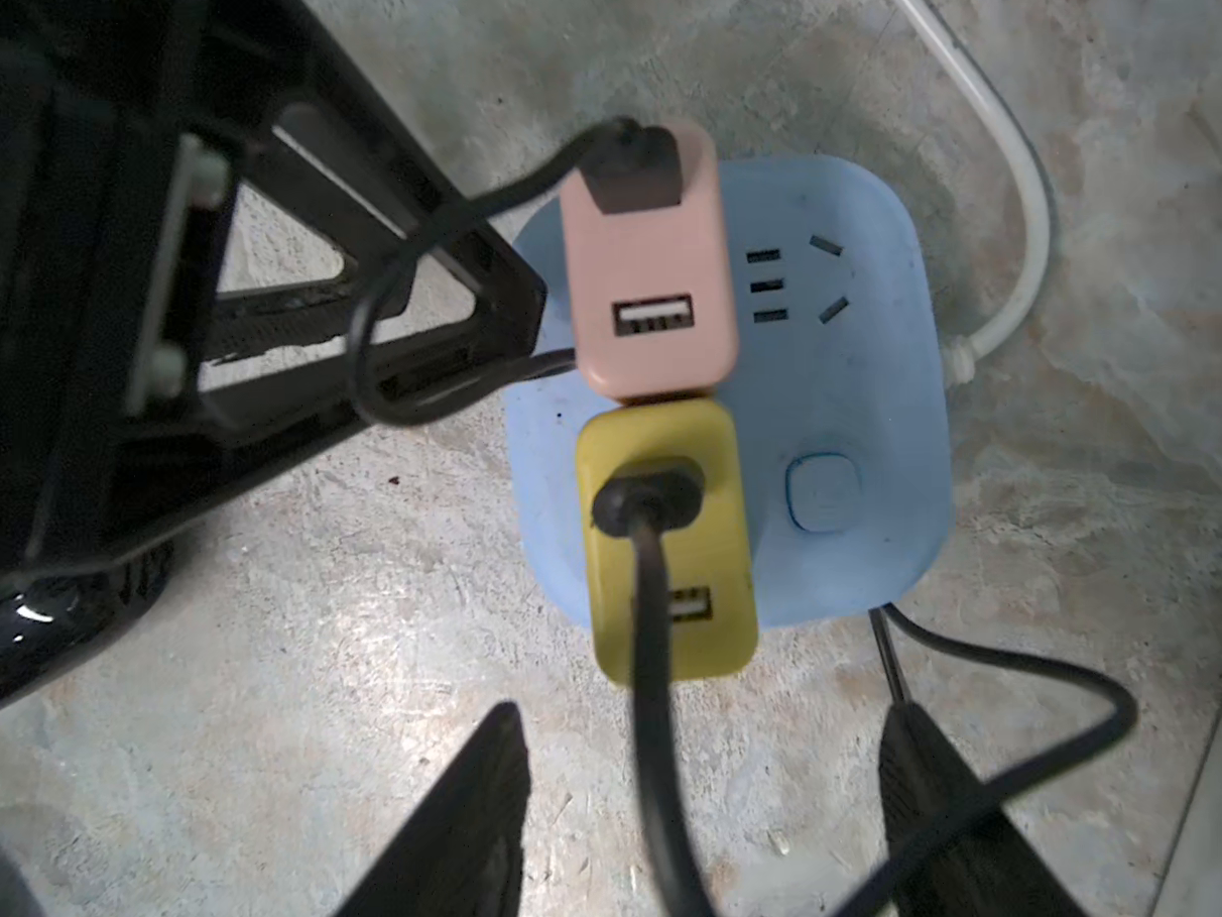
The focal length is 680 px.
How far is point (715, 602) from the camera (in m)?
0.103
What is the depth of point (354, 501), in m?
0.175
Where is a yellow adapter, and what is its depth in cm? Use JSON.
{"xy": [636, 435], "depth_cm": 10.3}
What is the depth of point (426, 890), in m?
0.065
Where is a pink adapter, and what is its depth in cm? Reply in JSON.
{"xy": [656, 334], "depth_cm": 10.2}
